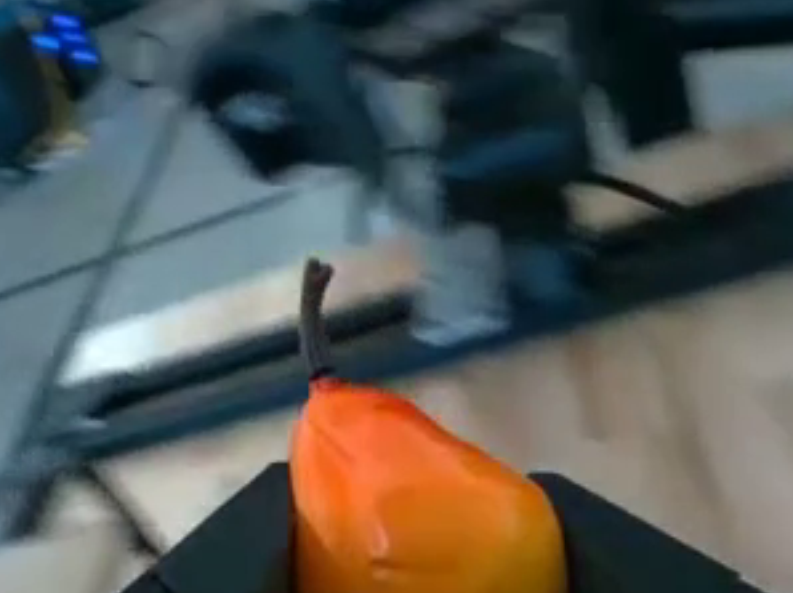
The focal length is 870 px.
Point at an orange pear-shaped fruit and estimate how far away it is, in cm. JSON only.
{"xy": [416, 551], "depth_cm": 8.2}
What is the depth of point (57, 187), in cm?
389.2
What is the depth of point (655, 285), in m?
0.507
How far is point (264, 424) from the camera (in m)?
0.578
